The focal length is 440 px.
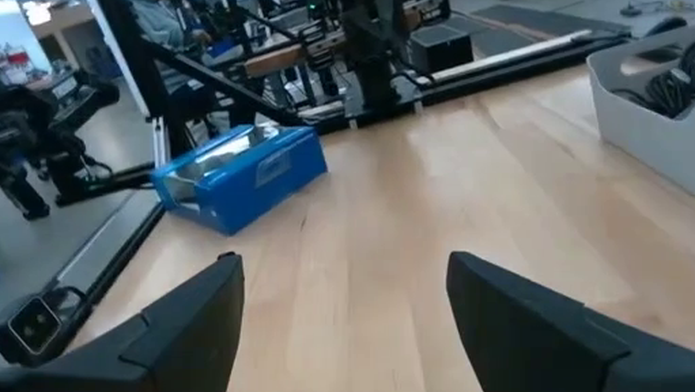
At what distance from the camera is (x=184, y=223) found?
0.574 meters

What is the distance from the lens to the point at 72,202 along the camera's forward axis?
2.593 feet

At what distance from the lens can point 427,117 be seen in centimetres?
66.7

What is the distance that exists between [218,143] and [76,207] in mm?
374

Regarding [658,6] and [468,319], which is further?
[658,6]

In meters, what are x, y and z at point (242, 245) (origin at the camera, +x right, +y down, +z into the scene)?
(-0.116, 0.055, 0.480)

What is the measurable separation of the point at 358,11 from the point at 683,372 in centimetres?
53.0

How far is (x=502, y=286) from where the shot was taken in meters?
0.087

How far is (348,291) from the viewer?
1.193 ft

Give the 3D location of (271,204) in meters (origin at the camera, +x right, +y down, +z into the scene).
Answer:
(-0.095, 0.011, 0.541)

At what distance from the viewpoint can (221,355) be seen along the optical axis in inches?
3.13

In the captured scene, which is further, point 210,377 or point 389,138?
point 389,138

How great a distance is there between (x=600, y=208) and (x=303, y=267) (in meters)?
0.255

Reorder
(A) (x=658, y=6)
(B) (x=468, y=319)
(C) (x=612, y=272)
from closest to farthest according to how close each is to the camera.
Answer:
1. (B) (x=468, y=319)
2. (C) (x=612, y=272)
3. (A) (x=658, y=6)

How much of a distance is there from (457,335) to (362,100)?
0.526m

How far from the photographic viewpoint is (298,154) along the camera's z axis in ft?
1.840

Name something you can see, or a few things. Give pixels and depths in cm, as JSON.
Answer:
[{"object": "blue packet", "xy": [242, 176], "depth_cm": 50.7}]

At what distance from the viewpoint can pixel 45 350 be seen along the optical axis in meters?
0.380
